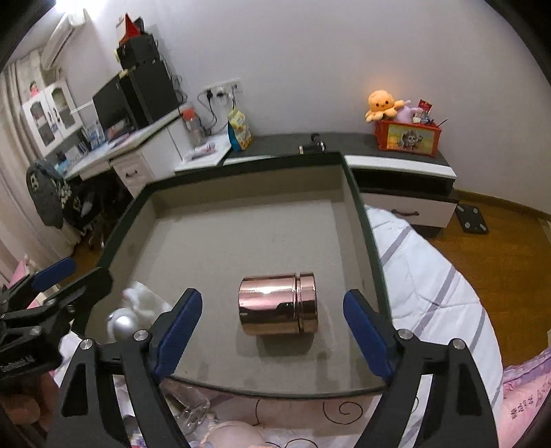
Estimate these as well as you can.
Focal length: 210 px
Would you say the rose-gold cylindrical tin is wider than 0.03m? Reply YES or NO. YES.
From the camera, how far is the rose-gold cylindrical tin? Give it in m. Roughly 0.126m.
